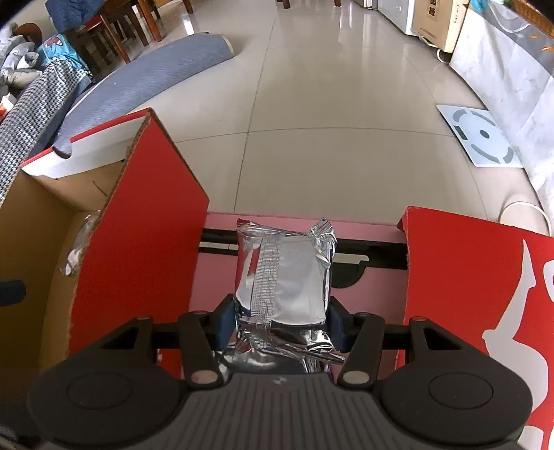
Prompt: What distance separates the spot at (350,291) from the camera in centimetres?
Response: 19.7

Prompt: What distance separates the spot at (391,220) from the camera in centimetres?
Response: 50.4

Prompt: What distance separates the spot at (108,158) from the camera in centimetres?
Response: 18.5

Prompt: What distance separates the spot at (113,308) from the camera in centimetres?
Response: 11.6

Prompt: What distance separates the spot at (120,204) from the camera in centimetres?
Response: 12.4

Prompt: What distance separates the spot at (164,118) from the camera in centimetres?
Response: 76.2

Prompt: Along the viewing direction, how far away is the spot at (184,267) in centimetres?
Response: 20.2

